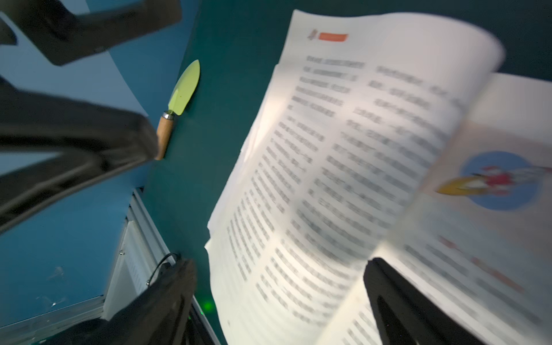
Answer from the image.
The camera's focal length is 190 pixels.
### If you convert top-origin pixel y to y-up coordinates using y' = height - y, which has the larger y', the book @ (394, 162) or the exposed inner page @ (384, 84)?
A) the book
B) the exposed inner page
B

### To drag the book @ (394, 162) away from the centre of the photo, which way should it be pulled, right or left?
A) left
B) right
B

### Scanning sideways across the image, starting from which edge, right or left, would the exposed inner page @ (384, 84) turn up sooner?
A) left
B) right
B

